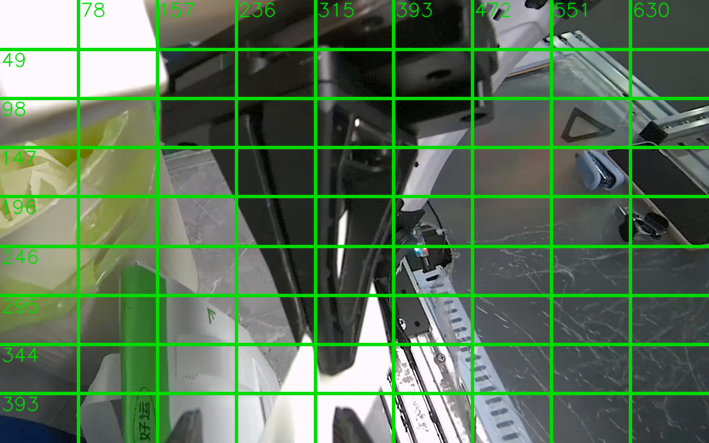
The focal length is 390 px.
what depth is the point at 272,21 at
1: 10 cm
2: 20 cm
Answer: 1
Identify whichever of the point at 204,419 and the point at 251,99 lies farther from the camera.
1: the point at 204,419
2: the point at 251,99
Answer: 1
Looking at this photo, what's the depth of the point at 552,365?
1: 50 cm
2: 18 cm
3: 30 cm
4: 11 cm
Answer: 1
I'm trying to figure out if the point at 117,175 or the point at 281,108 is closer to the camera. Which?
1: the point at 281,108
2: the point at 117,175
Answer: 1
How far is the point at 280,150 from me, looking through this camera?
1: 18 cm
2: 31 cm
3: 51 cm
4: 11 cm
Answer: 4
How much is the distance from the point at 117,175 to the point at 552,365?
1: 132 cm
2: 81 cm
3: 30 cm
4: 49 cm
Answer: 4
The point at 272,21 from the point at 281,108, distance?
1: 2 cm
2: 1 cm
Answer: 1
